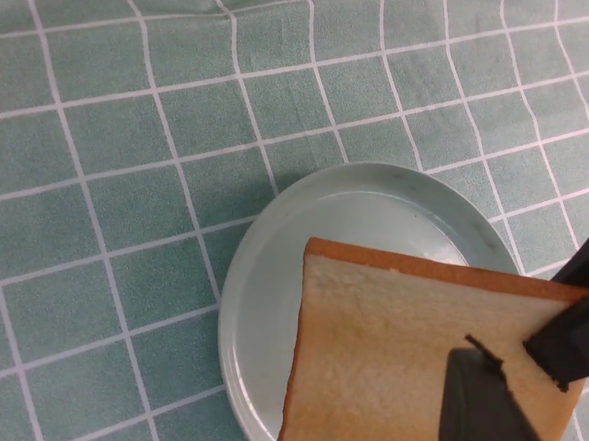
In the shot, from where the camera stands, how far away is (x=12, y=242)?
0.304 m

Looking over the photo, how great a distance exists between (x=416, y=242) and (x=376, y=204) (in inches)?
1.33

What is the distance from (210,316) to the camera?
332 millimetres

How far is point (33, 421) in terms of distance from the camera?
0.961 feet

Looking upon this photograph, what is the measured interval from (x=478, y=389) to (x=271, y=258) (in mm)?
250

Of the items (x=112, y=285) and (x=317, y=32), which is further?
(x=317, y=32)

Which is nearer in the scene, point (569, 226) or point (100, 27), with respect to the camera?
point (100, 27)

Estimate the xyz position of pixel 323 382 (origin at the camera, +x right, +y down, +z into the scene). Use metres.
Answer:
(0.011, 0.060, 0.239)

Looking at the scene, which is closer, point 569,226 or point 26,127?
point 26,127

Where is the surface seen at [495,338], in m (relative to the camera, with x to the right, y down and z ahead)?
(0.073, 0.043, 0.236)

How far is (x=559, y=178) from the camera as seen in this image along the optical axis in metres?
0.436

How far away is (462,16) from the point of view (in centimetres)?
42.4

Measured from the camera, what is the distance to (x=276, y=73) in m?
0.372

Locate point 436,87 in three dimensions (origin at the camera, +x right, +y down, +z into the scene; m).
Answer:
(0.090, -0.085, 0.413)

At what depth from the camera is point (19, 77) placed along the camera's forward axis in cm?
31.7

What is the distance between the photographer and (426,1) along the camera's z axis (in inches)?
16.13

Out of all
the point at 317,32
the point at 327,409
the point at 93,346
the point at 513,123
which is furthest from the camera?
the point at 513,123

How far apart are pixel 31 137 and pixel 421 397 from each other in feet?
0.715

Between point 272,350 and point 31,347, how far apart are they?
116 millimetres

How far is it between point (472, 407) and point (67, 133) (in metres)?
0.277

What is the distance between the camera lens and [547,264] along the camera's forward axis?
417mm

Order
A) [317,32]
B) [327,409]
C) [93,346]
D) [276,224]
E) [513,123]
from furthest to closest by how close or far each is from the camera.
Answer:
[513,123], [317,32], [276,224], [93,346], [327,409]
